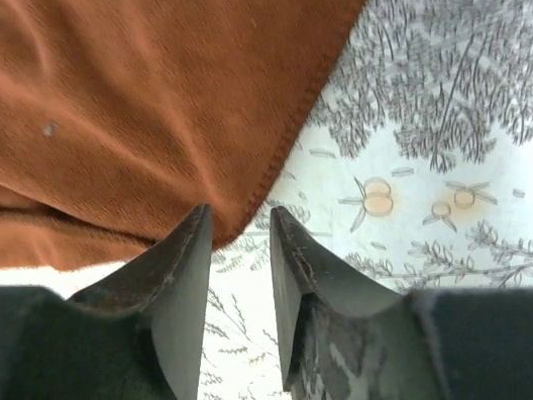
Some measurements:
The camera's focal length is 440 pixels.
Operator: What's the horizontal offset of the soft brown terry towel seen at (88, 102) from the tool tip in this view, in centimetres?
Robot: Left by 6.9 centimetres.
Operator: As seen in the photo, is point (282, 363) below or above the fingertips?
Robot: Below.
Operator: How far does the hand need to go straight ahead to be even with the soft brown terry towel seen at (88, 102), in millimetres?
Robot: About 64 millimetres.
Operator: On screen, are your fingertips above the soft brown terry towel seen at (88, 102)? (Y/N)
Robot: N.
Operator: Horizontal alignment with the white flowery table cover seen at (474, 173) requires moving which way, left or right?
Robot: Right.
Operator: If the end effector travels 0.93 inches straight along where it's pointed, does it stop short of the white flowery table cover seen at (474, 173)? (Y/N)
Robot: N.
